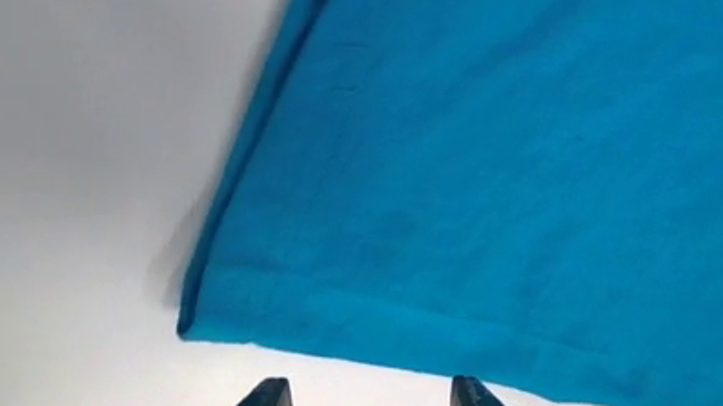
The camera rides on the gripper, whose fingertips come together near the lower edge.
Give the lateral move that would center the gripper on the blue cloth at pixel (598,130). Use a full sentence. Lining my fingers up with the blue cloth at pixel (598,130) takes a sideways move of 6.2 cm to the right.
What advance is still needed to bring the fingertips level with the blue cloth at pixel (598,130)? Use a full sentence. Along the tool axis, the blue cloth at pixel (598,130) sits beyond the tool tip by 7.7 cm.
